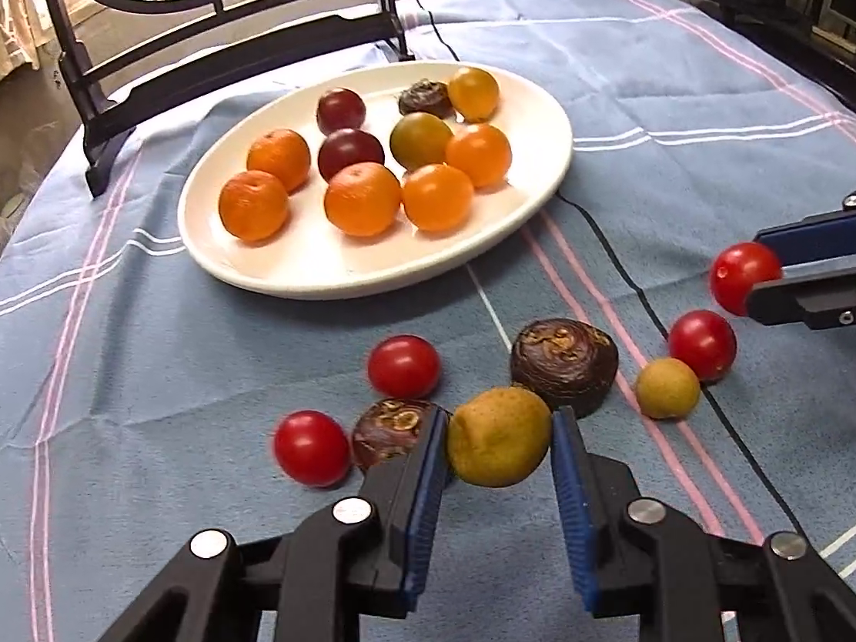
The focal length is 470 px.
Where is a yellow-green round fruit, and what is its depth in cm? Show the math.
Position in the image: (501, 430)
Opposite edges: (499, 388), (499, 486)
Apparent span = 486 - 388 = 98 px
True span ~ 2.4 cm
Distance = focal length * true span / apparent span = 470 * 2.4 / 98 = 11.5 cm
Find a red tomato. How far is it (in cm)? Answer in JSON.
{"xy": [744, 263], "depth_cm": 15.9}
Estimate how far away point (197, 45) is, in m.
0.838
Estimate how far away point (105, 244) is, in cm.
27.1
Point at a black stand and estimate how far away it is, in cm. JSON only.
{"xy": [372, 27], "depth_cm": 41.6}
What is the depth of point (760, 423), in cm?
18.1
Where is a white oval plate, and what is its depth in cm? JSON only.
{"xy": [309, 260], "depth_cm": 24.4}
